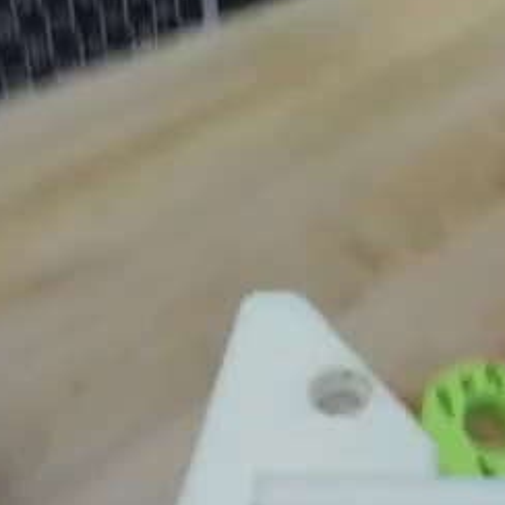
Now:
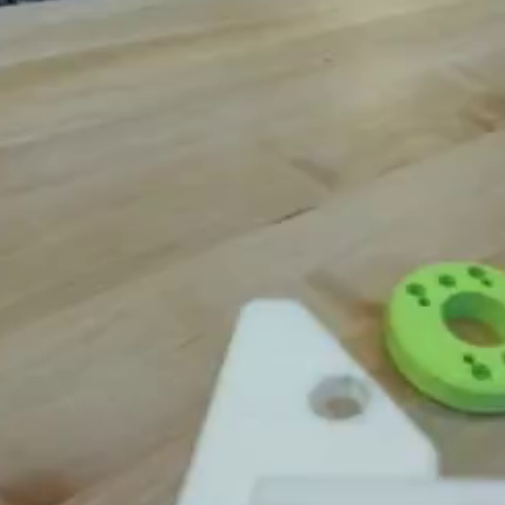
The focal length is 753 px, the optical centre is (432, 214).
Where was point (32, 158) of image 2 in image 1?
[132, 256]
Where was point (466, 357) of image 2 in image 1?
[479, 459]
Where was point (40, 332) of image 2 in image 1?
[161, 438]
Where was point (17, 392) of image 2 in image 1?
[152, 494]
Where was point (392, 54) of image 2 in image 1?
[429, 99]
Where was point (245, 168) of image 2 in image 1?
[304, 254]
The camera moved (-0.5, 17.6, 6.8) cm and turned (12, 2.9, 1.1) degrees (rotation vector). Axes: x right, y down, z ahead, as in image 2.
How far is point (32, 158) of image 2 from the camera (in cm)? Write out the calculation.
In image 1: (132, 256)
Lens distortion: small
Corrected for the turn = (132, 256) rotated by (-12, -2.9, -1.1) degrees = (77, 428)
Shift in y = 428 − 158 = 270 px
Pixels from centre = 428 − 214 = 214 px
Depth = (focal length × move down − pixels from centre × move ahead) / shift = (753 × 17.6 − 214 × 6.8) / 270 = (13252.8 − 1455.2) / 270 = 11797.6 / 270 = 43.7 cm
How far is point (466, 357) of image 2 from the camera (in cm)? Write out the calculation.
In image 1: (479, 459)
Lens distortion: small
Corrected for the turn = (479, 459) rotated by (-12, -2.9, -1.1) degrees = (450, 648)
Shift in y = 648 − 357 = 291 px
Pixels from centre = 648 − 214 = 434 px
Depth = (focal length × move down − pixels from centre × move ahead) / shift = (753 × 17.6 − 434 × 6.8) / 291 = (13252.8 − 2951.2) / 291 = 10301.6 / 291 = 35.4 cm
